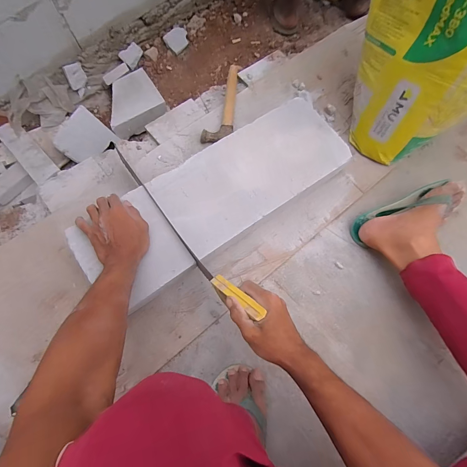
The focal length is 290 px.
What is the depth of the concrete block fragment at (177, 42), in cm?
105.1
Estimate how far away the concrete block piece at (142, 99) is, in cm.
95.5
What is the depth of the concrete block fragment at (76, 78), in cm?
99.3
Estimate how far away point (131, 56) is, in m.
1.008
